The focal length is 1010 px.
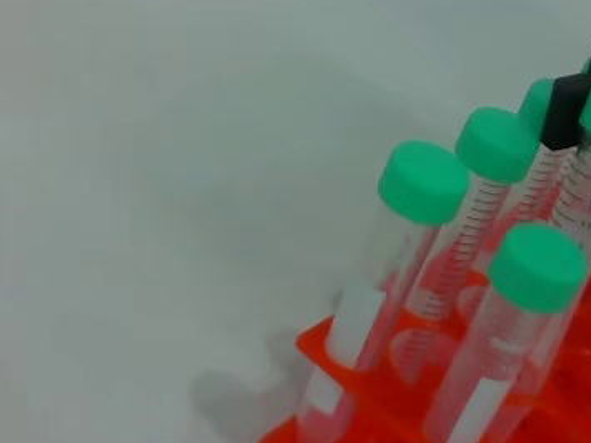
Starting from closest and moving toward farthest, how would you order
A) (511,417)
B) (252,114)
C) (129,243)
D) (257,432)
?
1. (511,417)
2. (257,432)
3. (129,243)
4. (252,114)

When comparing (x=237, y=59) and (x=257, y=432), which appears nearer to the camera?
(x=257, y=432)

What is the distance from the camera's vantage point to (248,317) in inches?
13.91

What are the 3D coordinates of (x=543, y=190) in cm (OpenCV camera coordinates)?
(7.5, -0.9, 30.5)

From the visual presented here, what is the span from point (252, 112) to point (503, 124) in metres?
0.202

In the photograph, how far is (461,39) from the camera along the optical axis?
0.574m

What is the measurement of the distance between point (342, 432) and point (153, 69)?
22.7 centimetres

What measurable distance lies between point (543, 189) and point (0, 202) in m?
0.189

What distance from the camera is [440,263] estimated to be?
0.944ft

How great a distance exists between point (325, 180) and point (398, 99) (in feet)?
0.303

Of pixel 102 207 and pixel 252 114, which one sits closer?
pixel 102 207

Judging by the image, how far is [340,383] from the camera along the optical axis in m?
0.268

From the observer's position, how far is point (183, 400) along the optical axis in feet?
1.039

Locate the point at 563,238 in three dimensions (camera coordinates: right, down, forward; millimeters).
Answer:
(62, 4, 234)

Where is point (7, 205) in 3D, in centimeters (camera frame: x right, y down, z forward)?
(-10.2, -0.5, 36.5)

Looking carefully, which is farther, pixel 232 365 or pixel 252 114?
pixel 252 114

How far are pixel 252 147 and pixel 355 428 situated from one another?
0.167 meters

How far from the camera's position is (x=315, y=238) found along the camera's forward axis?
39.7cm

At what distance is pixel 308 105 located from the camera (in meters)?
0.472

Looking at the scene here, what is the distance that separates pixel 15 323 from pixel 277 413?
87mm

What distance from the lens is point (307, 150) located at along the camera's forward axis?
44.3cm

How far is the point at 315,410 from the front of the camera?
0.285 meters

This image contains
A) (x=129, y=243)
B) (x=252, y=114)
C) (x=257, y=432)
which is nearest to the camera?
(x=257, y=432)
